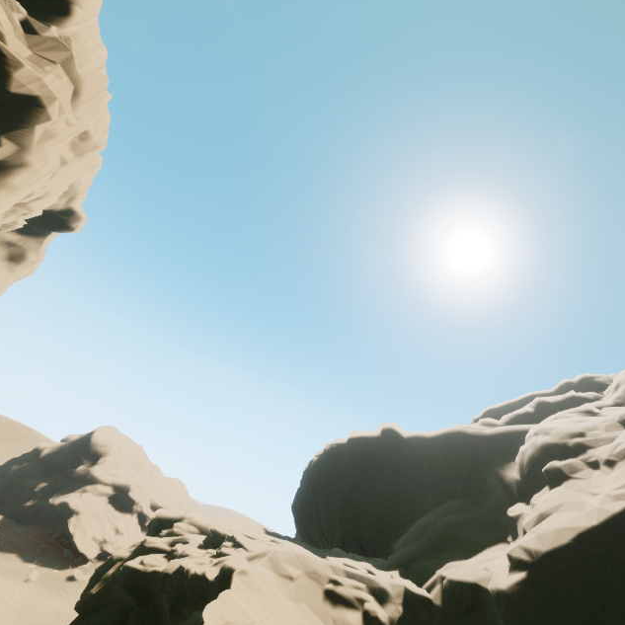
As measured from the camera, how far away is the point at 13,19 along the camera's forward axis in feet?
56.8

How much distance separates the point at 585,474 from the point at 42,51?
129ft

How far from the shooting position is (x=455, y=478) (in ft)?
87.6

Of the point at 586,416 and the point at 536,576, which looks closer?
the point at 536,576

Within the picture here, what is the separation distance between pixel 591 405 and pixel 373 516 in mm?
22197

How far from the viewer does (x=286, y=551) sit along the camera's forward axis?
12.9 m

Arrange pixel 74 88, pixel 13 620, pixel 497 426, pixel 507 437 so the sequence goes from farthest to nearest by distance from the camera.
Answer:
pixel 13 620 > pixel 497 426 > pixel 507 437 > pixel 74 88

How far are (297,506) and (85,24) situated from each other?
47.5 metres

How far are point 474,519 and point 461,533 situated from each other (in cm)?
204

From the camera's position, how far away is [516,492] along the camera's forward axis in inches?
792

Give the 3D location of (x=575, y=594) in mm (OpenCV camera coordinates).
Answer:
(9323, 10010, 11199)

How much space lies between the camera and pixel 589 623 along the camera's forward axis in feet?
34.3

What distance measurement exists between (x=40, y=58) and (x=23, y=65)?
2137 mm

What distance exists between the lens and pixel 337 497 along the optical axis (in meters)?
32.7

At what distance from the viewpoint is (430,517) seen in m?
22.8

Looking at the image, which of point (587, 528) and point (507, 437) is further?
point (507, 437)

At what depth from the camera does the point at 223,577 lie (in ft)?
36.2

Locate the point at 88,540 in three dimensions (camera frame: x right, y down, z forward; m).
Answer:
(-37.99, 38.70, 53.79)

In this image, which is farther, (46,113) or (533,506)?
(46,113)

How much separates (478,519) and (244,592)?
1700 centimetres

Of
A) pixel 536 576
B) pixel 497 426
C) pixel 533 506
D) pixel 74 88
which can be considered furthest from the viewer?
pixel 497 426

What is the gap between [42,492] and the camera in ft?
207

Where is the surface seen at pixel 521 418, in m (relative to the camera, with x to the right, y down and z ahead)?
(20.24, 10.20, 30.49)
